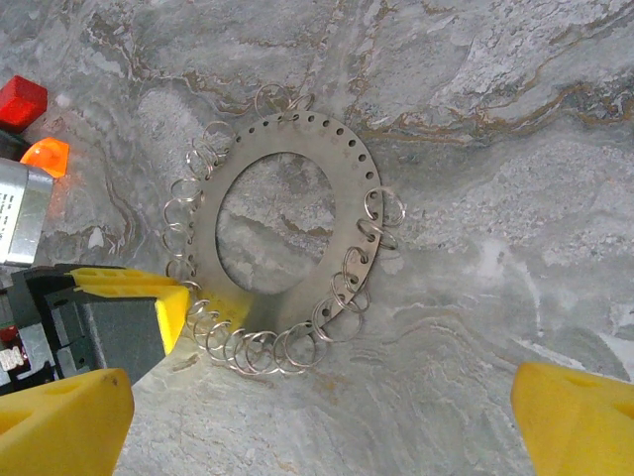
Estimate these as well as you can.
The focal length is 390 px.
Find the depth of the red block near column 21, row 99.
About 39 centimeters from the camera.
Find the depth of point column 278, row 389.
About 21 centimeters from the camera.
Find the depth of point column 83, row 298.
About 19 centimeters from the camera.
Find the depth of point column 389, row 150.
About 20 centimeters from the camera.
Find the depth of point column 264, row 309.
About 22 centimeters from the camera.
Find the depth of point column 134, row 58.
About 34 centimeters from the camera.
